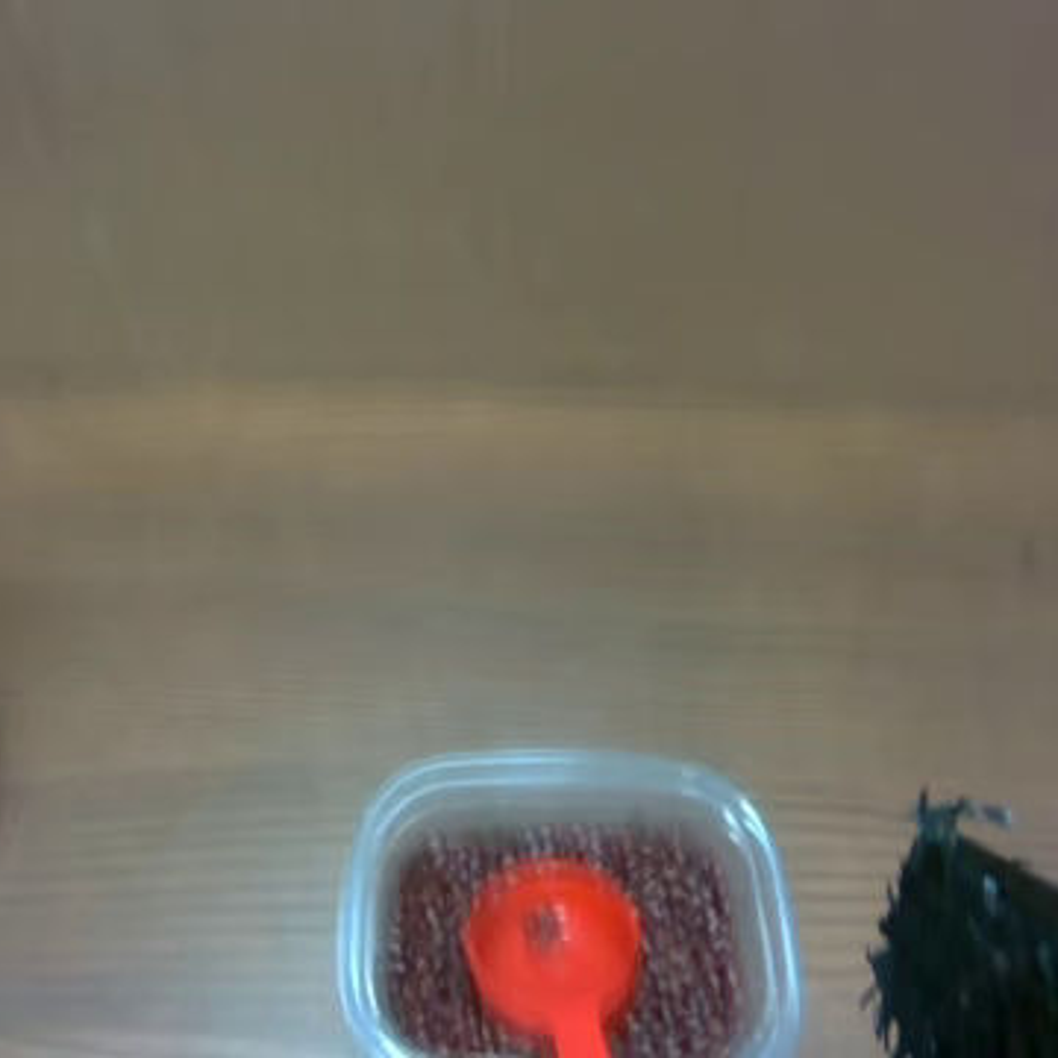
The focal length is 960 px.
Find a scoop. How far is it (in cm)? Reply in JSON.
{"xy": [553, 930], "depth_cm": 36.3}
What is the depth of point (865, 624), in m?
0.486
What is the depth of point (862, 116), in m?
0.442
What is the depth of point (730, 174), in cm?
47.1
